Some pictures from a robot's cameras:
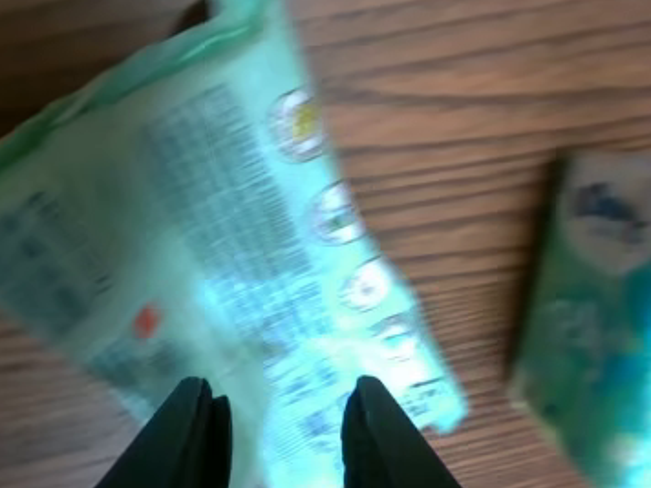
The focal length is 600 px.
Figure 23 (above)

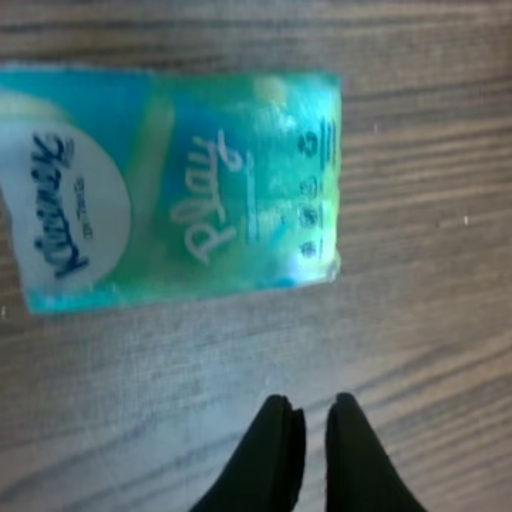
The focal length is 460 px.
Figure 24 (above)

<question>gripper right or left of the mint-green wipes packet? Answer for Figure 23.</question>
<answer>right</answer>
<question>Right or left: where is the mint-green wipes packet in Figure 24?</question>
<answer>left</answer>
